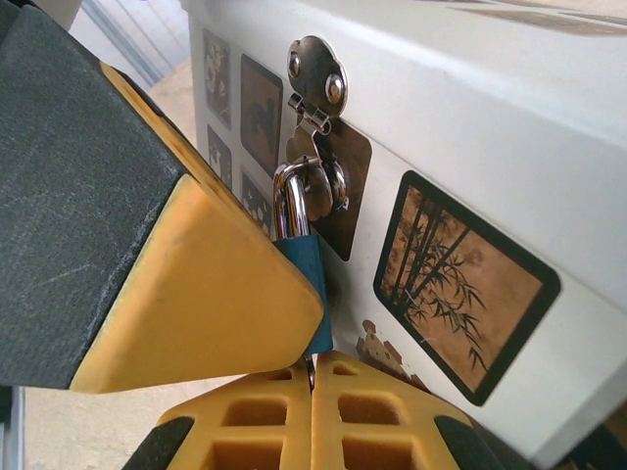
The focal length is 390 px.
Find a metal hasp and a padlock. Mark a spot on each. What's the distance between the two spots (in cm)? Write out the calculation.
Metal hasp: pixel (314, 70), depth: about 7.6 cm
Padlock: pixel (297, 244), depth: about 8.1 cm
Difference in the image plane: about 3.5 cm
Depth difference = 8.1 - 7.6 = 0.5 cm
Total distance = sqrt(difference in the image plane^2 + depth difference^2) = sqrt(3.5^2 + 0.5^2) = 3.5 cm
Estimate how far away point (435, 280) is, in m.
0.063
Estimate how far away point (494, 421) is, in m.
0.060
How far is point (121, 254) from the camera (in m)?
0.053
